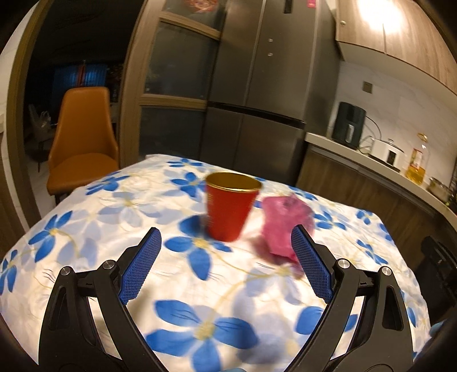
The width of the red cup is 5.7 centimetres.
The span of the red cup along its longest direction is 9.6 centimetres.
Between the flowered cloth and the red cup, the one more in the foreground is the flowered cloth.
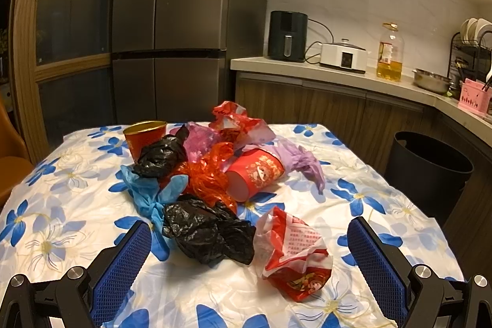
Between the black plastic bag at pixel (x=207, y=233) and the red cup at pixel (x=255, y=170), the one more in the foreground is the black plastic bag.
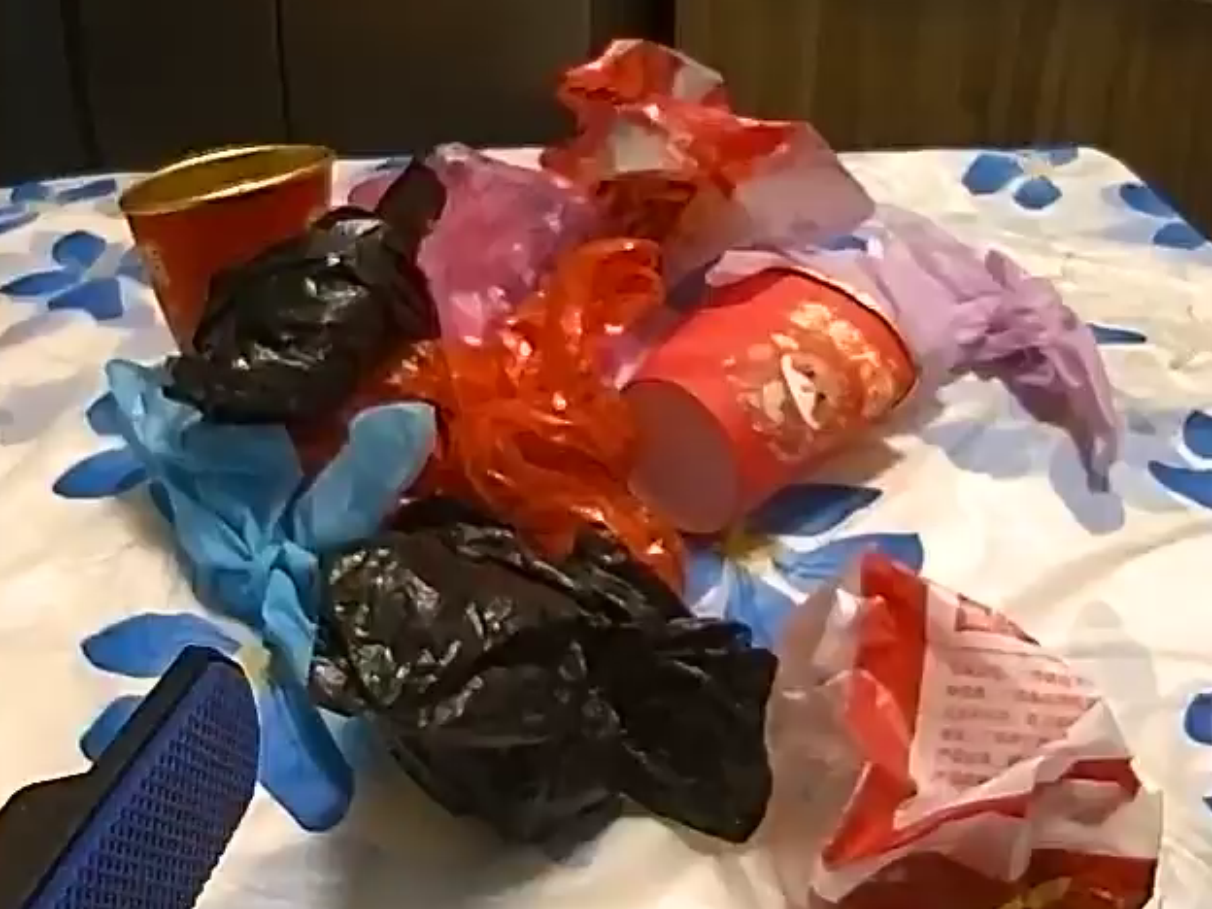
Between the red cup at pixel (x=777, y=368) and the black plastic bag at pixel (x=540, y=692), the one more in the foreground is the black plastic bag.
